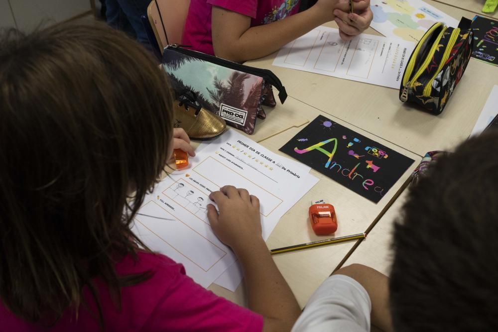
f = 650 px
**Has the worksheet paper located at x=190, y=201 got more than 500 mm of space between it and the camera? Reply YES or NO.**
YES.

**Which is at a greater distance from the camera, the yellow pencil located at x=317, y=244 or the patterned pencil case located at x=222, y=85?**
The patterned pencil case.

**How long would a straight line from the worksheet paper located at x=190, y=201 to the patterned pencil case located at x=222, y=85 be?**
233 mm.

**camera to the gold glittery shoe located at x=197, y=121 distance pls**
1103 mm.

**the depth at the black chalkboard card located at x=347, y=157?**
1071 mm.

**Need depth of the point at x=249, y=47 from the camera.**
1273 mm.

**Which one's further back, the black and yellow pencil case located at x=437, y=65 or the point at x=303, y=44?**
The point at x=303, y=44.

